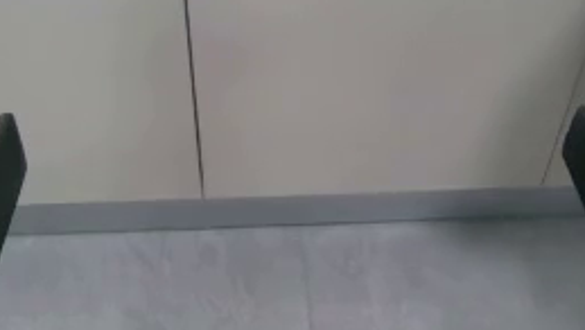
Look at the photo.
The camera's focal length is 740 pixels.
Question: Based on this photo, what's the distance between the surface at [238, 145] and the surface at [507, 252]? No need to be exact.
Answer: roughly 0.42 m

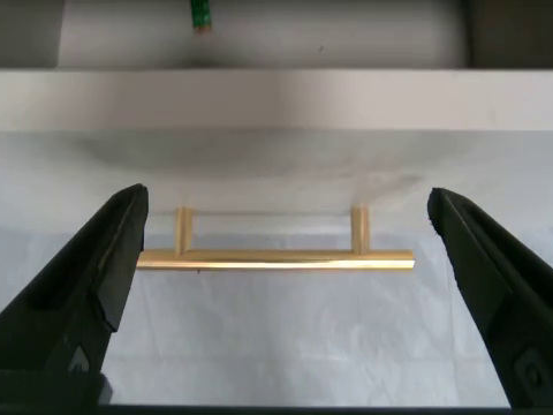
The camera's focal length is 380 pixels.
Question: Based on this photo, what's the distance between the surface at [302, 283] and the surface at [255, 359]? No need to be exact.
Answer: roughly 0.14 m

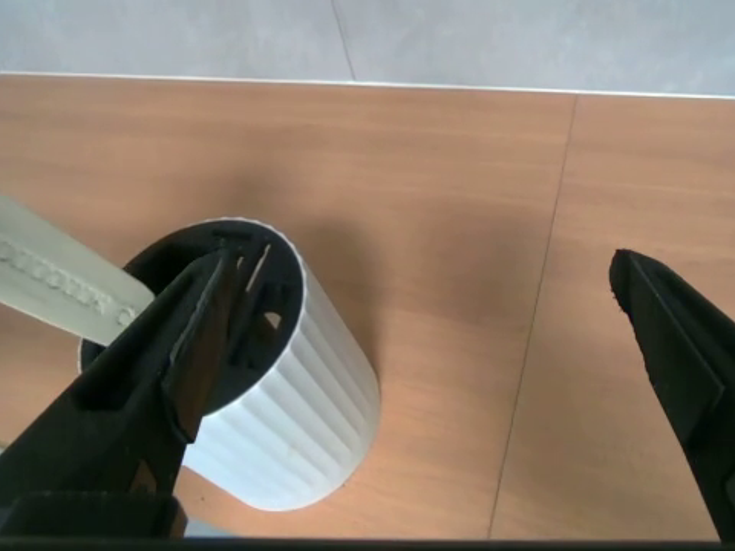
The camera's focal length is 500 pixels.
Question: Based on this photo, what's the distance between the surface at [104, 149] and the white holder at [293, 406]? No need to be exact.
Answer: roughly 0.65 m

